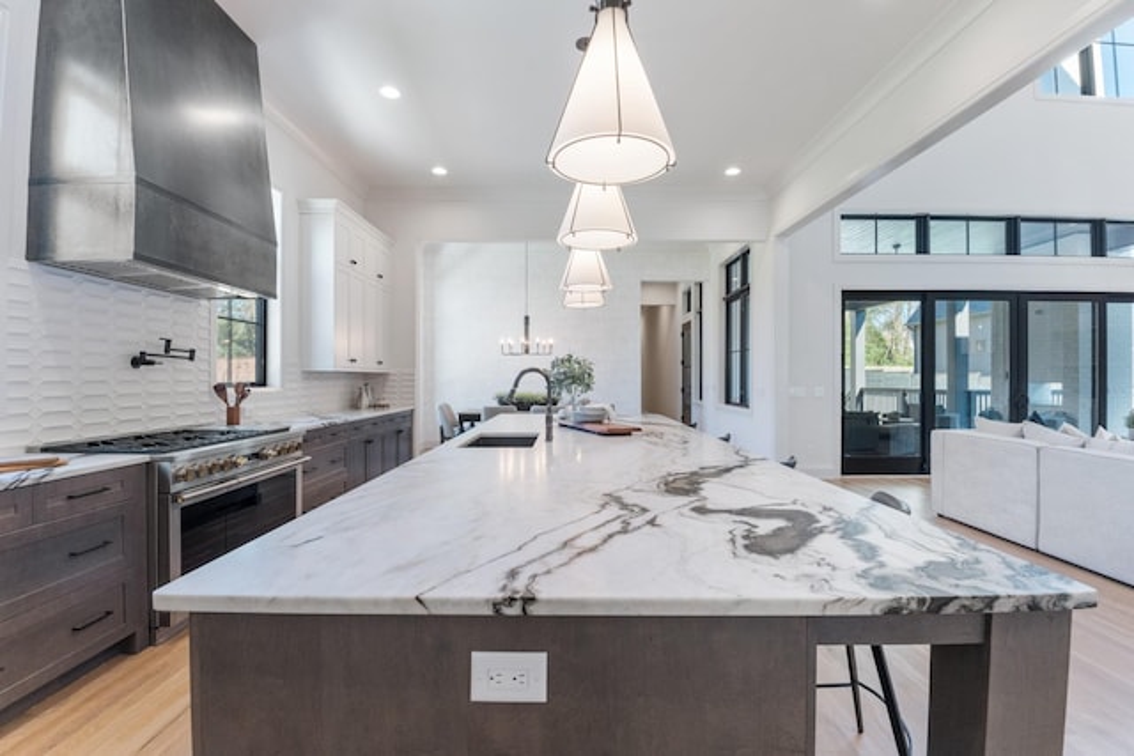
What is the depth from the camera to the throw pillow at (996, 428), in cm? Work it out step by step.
Edges: (974, 423), (1023, 432)
Physical span across the view ≈ 39.3 cm
Apparent span = √((1023 - 974)² + (432 - 423)²) = 50 px
Focal length ≈ 540 px
Distance = focal length × physical span / apparent span = 540 × 39.3 / 50 = 424.4 cm
